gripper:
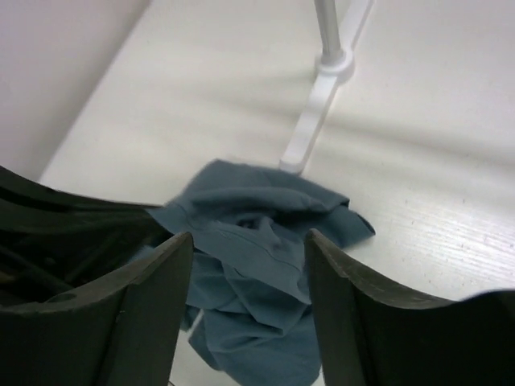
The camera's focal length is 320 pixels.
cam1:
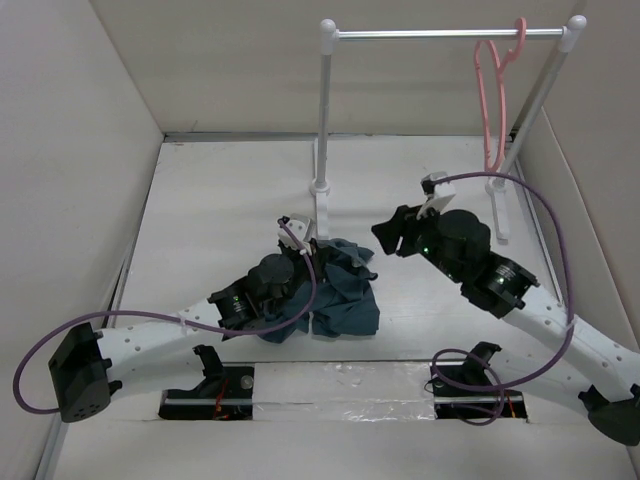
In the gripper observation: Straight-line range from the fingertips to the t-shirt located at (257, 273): 0.130 m.
